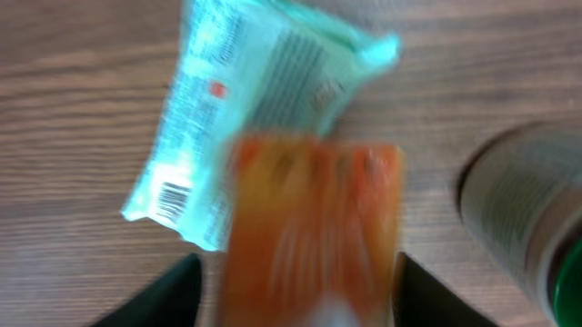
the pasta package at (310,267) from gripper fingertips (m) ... 0.026
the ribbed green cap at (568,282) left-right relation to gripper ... right
